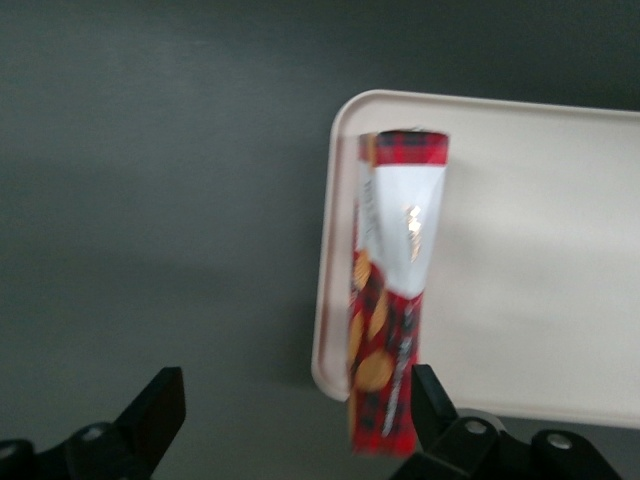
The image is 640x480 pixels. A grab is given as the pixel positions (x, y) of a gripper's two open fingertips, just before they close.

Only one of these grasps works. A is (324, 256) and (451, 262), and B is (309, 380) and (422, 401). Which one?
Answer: A

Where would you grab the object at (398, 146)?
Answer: [[335, 287], [431, 295]]

